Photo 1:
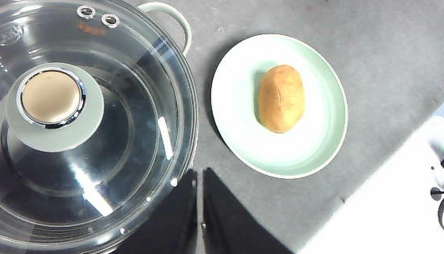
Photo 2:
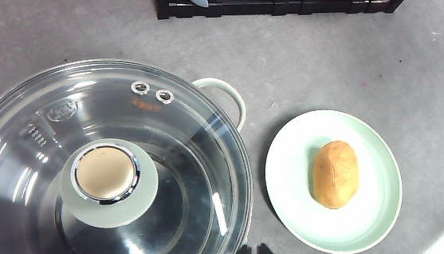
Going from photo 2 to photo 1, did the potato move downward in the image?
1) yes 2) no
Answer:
2
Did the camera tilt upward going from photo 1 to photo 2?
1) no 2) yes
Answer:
2
